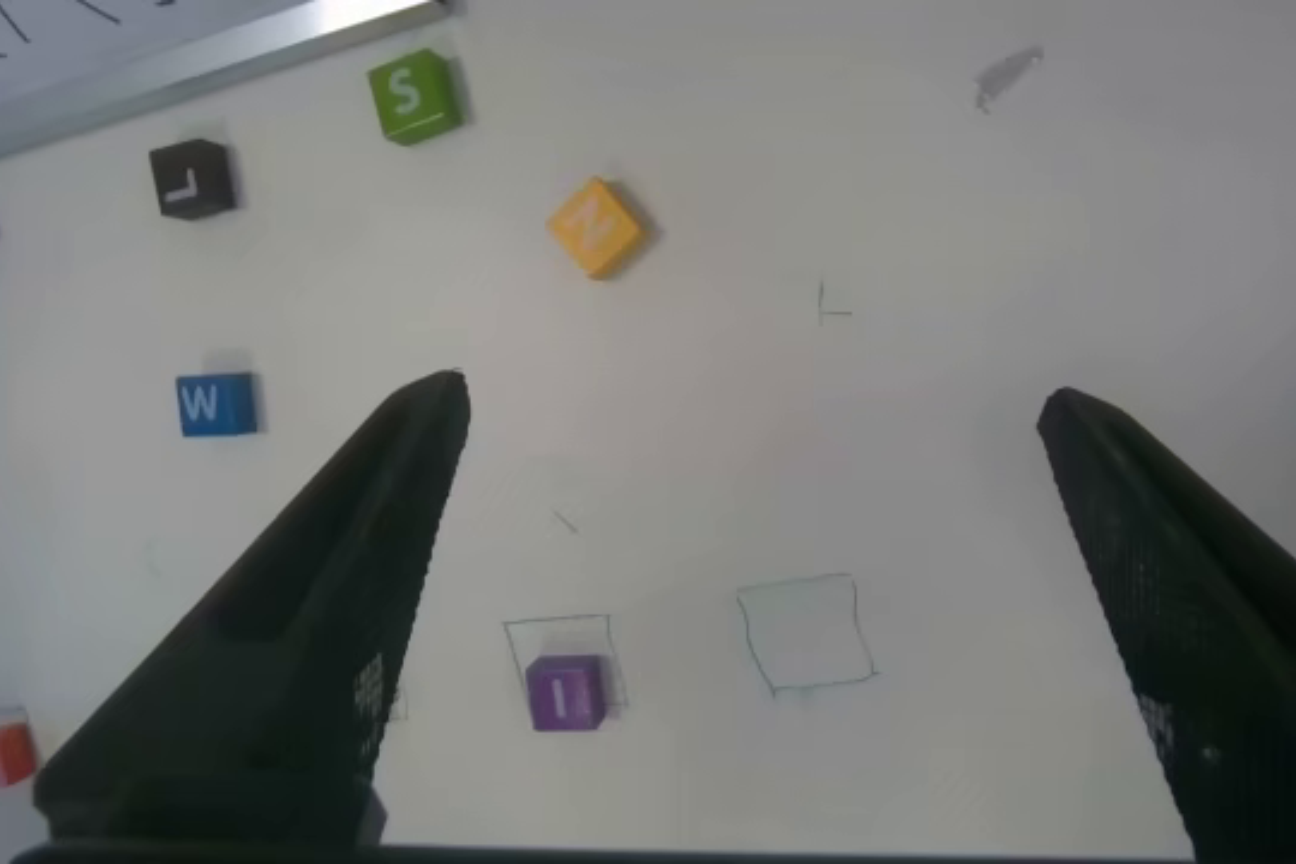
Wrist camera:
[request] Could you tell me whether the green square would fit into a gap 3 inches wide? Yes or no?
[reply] yes
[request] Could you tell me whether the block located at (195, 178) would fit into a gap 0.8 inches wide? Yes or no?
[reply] no
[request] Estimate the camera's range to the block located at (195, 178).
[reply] ~13.7 inches
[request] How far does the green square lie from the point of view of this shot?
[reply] ~12.6 inches
